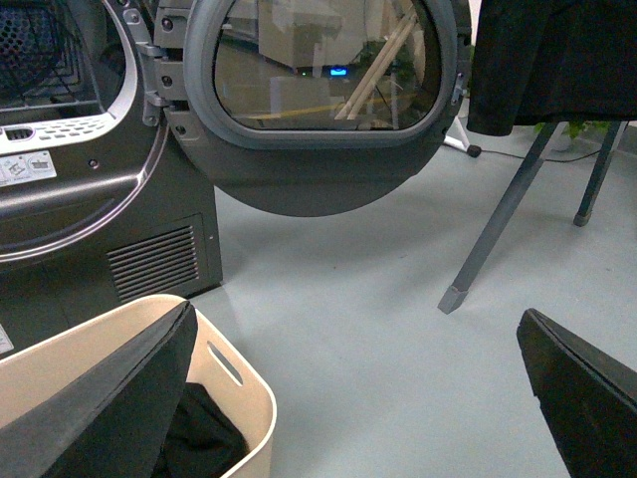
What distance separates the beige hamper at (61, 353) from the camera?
467 mm
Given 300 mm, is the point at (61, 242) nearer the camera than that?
no
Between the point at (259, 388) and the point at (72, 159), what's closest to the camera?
the point at (259, 388)
